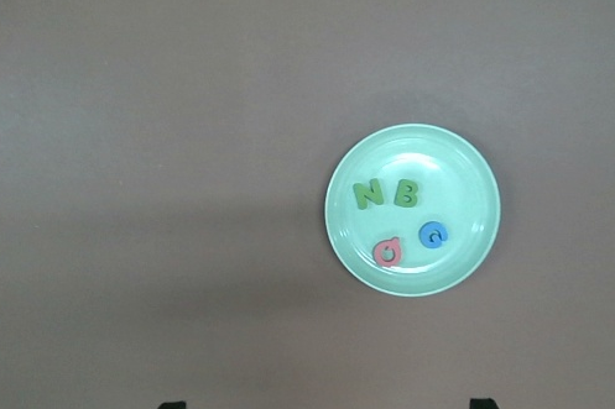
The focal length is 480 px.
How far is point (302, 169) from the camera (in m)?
0.56
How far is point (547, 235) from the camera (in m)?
0.57
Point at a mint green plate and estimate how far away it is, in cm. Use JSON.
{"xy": [413, 200], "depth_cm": 55.9}
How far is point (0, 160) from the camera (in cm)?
56.7
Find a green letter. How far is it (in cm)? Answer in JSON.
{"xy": [364, 194], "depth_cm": 56.0}
